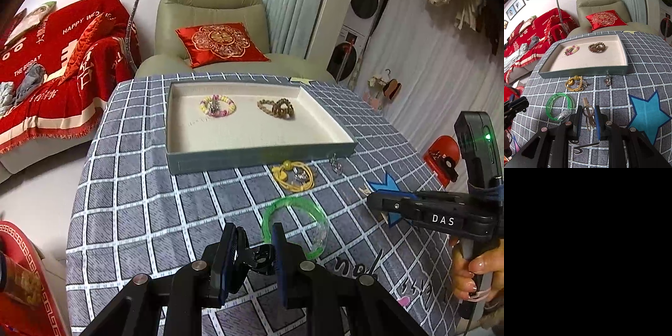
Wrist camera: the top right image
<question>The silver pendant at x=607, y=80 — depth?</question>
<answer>19.3cm</answer>
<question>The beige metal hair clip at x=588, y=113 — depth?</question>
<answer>12.2cm</answer>
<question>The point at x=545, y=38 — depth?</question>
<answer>90.5cm</answer>
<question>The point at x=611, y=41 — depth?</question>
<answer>30.5cm</answer>
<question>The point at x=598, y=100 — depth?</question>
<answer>17.4cm</answer>
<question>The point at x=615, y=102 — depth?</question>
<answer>16.1cm</answer>
